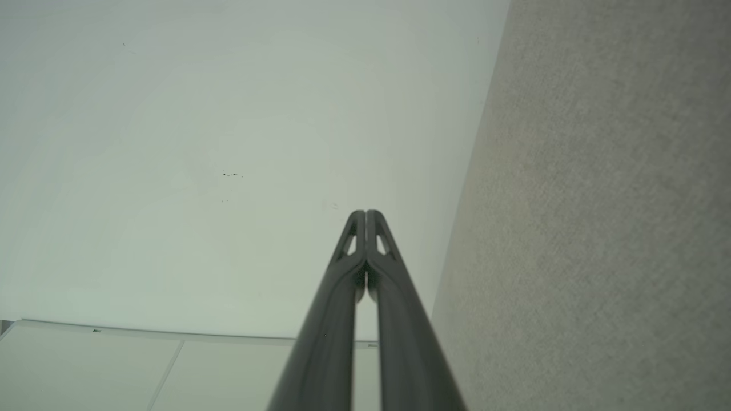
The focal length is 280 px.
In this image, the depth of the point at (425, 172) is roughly 21.9 inches.
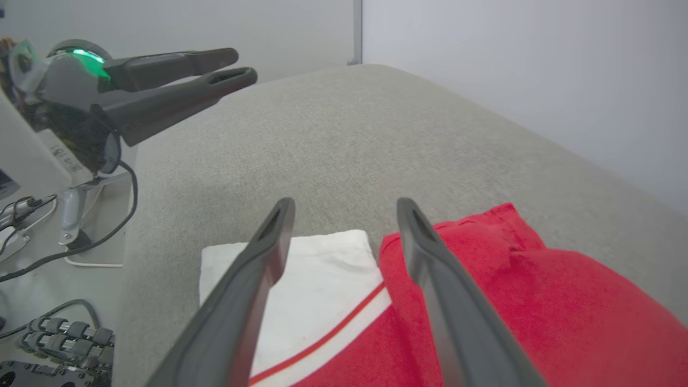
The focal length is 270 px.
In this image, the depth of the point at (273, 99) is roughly 17.2 inches.
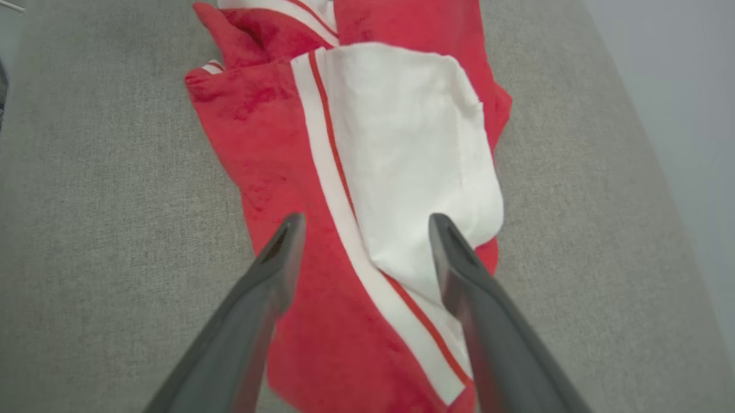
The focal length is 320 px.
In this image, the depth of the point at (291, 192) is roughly 6.1 inches.
